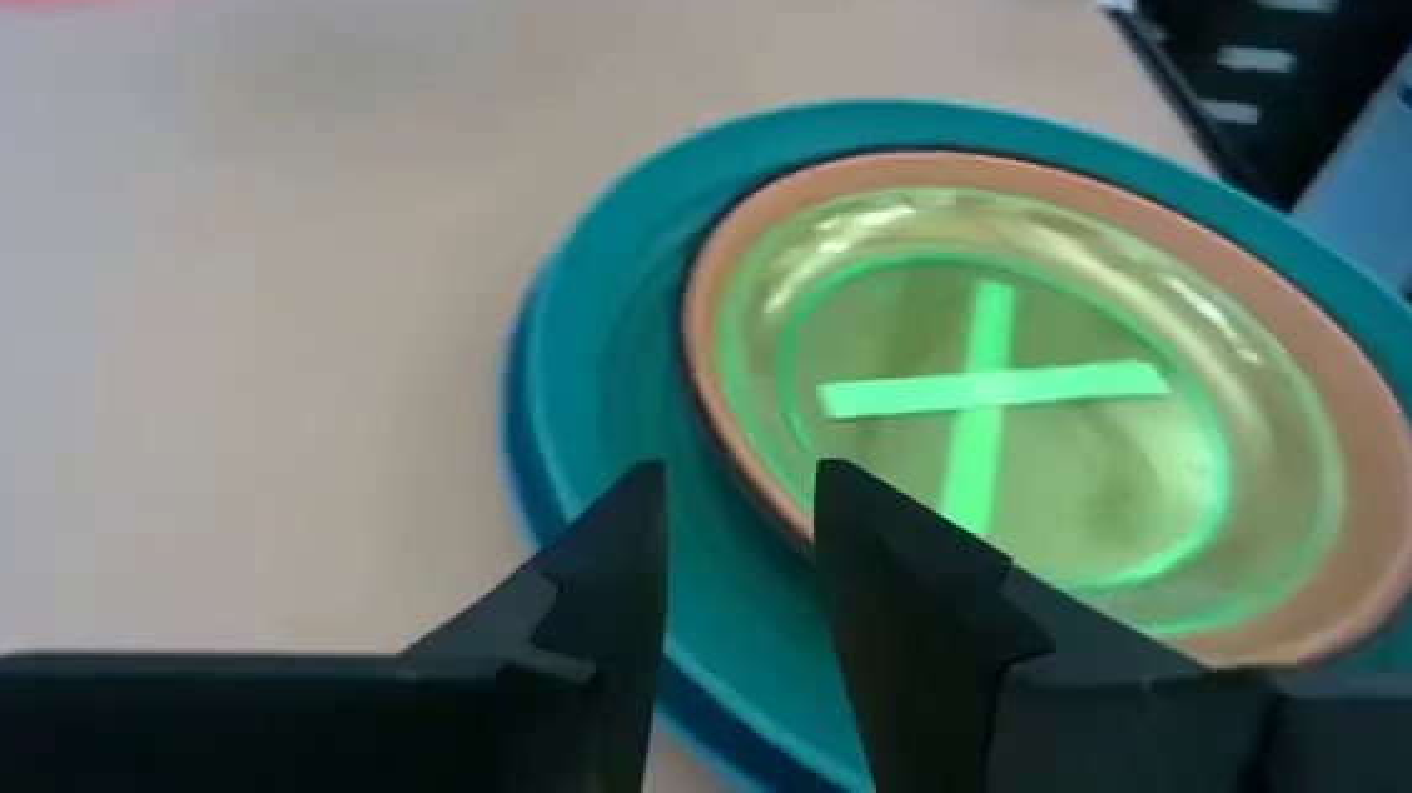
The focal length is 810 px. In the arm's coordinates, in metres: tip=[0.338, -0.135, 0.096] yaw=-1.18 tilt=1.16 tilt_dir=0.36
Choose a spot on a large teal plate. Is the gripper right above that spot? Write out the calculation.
Large teal plate: at (604, 343)
Where the gripper would land: (692, 696)
Error right in the image ≈ -0.021 m
Error up in the image ≈ 0.101 m
Image right, in the arm's axes = (cos(yaw), sin(yaw)) = (cos(-1.18), sin(-1.18)) = (0.381, -0.925)
Image up, in the arm's axes = (-sin(yaw), cos(yaw)) = (0.925, 0.381)
Move = error right × image right + error up × image up = -0.021 × (0.381, -0.925) + 0.101 × (0.925, 0.381) = (0.085, 0.058) m
Goal = tip + move = (0.338, -0.135) + (0.085, 0.058) = (0.423, -0.077) m
Length of the move = √(0.085² + 0.058²) = 0.103 m
Lined up (within 0.02 m)? 0.103 ≥ 0.02, so no
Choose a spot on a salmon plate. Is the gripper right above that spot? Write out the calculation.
Salmon plate: at (717, 303)
Where the gripper would land: (692, 696)
Error right in the image ≈ 0.009 m
Error up in the image ≈ 0.110 m
Image right, in the arm's axes = (cos(yaw), sin(yaw)) = (cos(-1.18), sin(-1.18)) = (0.381, -0.925)
Image up, in the arm's axes = (-sin(yaw), cos(yaw)) = (0.925, 0.381)
Move = error right × image right + error up × image up = 0.009 × (0.381, -0.925) + 0.110 × (0.925, 0.381) = (0.105, 0.034) m
Goal = tip + move = (0.338, -0.135) + (0.105, 0.034) = (0.443, -0.101) m
Length of the move = √(0.105² + 0.034²) = 0.110 m
Lined up (within 0.02 m)? 0.110 ≥ 0.02, so no
